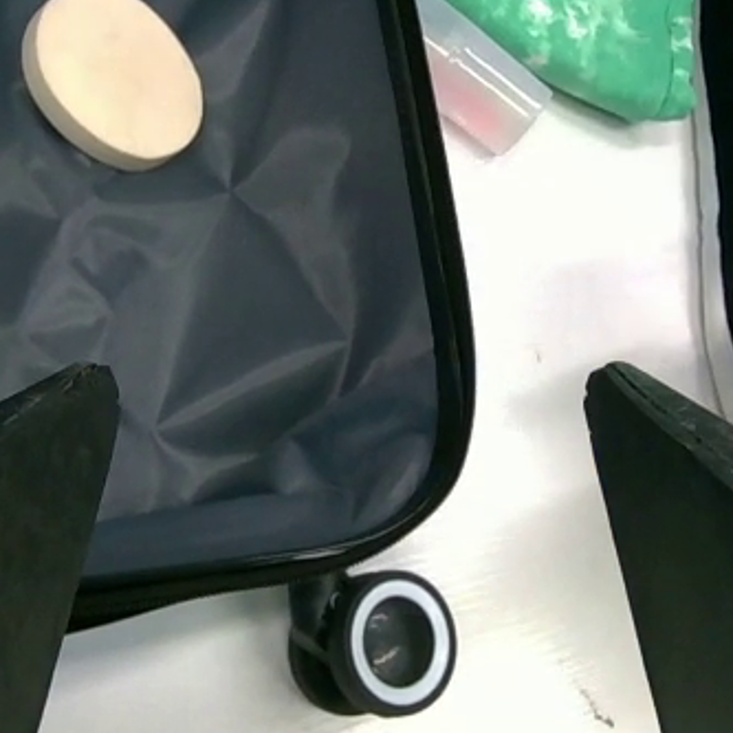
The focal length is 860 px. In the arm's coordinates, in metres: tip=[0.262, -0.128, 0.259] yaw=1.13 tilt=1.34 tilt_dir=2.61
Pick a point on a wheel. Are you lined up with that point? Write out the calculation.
Wheel: at (390, 632)
Where the gripper would land if lowered straight down: (194, 514)
Error right in the picture: about 0.086 m
Error up in the picture: about -0.036 m
Picture right, in the arm's axes = (cos(yaw), sin(yaw)) = (cos(1.13), sin(1.13)) = (0.427, 0.904)
Picture up, in the arm's axes = (-sin(yaw), cos(yaw)) = (-0.904, 0.427)
Move = error right * picture right + error up * picture up = 0.086 * (0.427, 0.904) + (-0.036) * (-0.904, 0.427) = (0.069, 0.062) m
Goal = tip + move = (0.262, -0.128) + (0.069, 0.062) = (0.331, -0.066) m
Distance to move = sqrt(0.069^2 + 0.062^2) = 0.093 m
Lined up (within 0.02 m)? 0.093 >= 0.02, so no
